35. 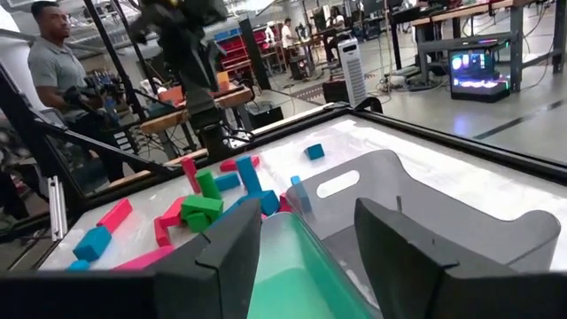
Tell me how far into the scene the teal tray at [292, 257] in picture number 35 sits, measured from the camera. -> 318 millimeters
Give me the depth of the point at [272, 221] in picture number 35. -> 303 millimeters
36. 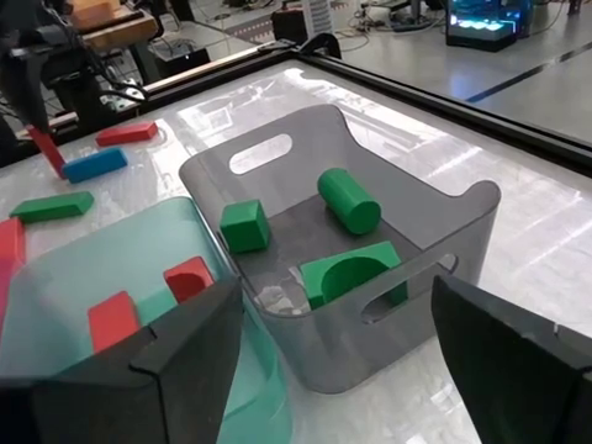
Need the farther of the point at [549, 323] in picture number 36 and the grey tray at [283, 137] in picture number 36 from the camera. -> the grey tray at [283, 137] in picture number 36
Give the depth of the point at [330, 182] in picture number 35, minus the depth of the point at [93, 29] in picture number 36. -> -1231 millimeters
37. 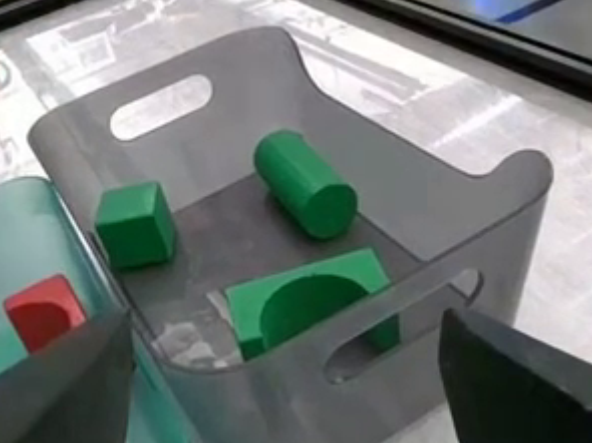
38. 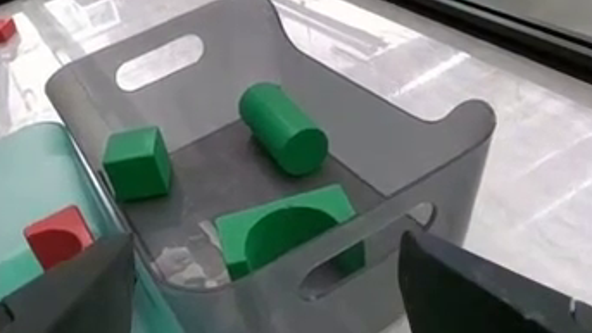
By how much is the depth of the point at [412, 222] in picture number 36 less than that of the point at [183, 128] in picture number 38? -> 66 millimeters
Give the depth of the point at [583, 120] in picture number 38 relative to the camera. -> 329 millimeters
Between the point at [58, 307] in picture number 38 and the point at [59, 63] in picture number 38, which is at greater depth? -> the point at [59, 63] in picture number 38
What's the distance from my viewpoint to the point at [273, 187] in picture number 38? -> 313 millimeters
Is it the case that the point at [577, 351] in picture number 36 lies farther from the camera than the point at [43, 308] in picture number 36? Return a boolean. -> false
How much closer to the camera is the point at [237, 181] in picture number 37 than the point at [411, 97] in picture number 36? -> 124 millimeters
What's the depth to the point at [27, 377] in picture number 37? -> 74 millimeters
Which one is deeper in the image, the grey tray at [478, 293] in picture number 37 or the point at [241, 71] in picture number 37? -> the point at [241, 71] in picture number 37
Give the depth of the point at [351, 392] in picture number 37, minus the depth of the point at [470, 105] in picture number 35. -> -2358 millimeters
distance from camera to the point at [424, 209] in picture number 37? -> 278 millimeters
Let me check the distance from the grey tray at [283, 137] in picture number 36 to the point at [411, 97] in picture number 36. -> 226 millimeters
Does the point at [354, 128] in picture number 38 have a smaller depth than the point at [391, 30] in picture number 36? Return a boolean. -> true
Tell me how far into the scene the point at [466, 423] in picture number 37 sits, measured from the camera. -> 100 millimeters
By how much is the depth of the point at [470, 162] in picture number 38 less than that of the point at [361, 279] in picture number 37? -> 42 millimeters
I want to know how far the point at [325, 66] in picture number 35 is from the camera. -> 4442 millimeters
